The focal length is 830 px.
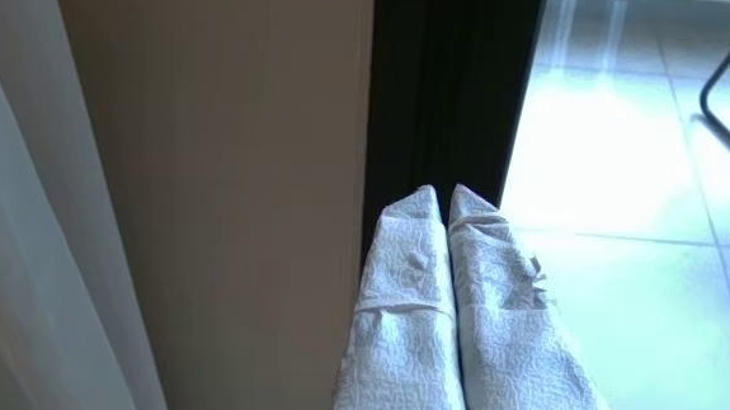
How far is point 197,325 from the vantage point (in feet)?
2.007

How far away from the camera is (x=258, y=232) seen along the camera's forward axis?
54.2 cm

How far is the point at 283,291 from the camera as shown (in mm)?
582

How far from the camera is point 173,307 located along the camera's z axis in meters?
0.598

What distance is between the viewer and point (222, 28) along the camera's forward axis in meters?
0.441

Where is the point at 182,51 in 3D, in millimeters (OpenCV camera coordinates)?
(-97, -80, 451)

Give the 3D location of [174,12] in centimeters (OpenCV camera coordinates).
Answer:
(-9.7, -9.7, 43.6)

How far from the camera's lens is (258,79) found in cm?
46.2

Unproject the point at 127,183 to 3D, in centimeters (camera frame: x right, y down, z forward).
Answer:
(-14.6, -1.2, 51.8)

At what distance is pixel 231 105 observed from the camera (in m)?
0.475

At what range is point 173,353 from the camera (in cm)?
64.0

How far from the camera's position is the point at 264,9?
434 mm
